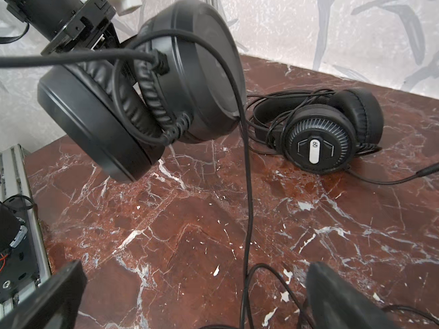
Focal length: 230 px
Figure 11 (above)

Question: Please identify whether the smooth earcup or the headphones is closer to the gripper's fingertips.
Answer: The headphones.

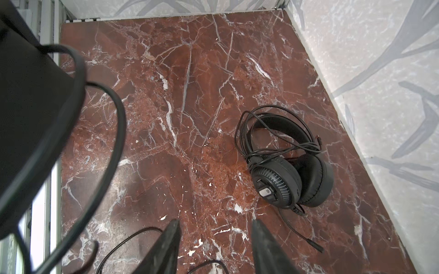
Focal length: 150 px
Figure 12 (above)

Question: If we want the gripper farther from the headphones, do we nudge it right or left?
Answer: Left.

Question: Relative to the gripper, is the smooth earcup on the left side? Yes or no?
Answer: No.

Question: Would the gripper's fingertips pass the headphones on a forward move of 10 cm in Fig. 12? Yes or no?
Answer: No.

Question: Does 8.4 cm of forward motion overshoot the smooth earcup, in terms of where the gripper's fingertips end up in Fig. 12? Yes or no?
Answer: No.

